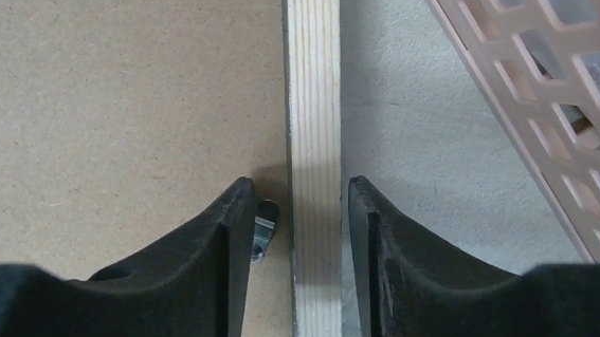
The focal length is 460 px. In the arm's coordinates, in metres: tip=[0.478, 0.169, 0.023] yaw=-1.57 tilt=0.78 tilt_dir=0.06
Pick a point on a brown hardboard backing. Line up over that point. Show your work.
Brown hardboard backing: pixel (68, 55)
Where the gripper would land: (300, 184)
Error right in the picture ≈ -0.081 m
Error up in the picture ≈ 0.042 m
Picture right, in the arm's axes = (cos(yaw), sin(yaw)) = (cos(-1.57), sin(-1.57)) = (0.001, -1.000)
Picture up, in the arm's axes = (-sin(yaw), cos(yaw)) = (1.000, 0.001)
Move = error right · picture right + error up · picture up = -0.081 · (0.001, -1.000) + 0.042 · (1.000, 0.001) = (0.042, 0.081) m
Goal = tip + move = (0.478, 0.169) + (0.042, 0.081) = (0.520, 0.250) m
Length of the move = √(0.042² + 0.081²) = 0.091 m
Lined up to begin with (within 0.02 m)? 0.091 ≥ 0.02, so no
